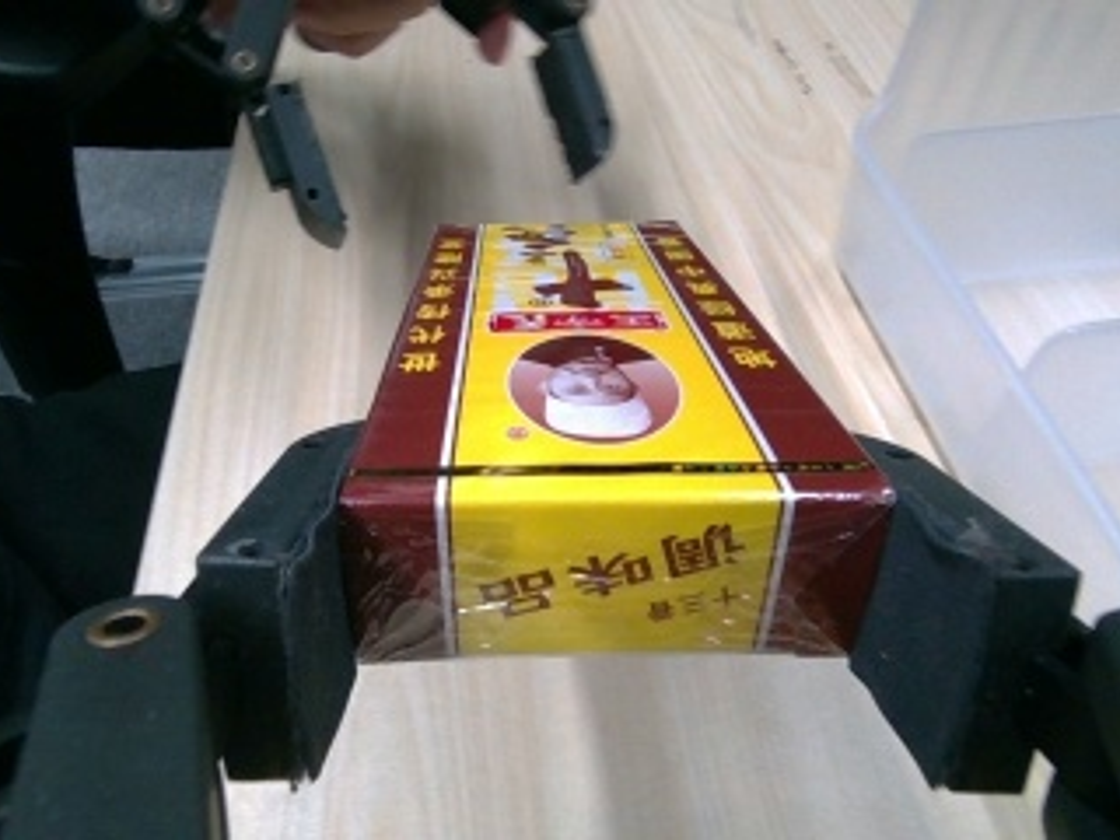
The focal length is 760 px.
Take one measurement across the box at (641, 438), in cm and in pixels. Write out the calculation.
Real size ≈ 5.5 cm
Opposite edges: (361, 443), (847, 436)
Size in pixels = √((847 - 361)² + (443 - 436)²) = 486 px
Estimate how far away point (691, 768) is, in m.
0.18
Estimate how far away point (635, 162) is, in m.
0.32
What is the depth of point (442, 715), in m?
0.19
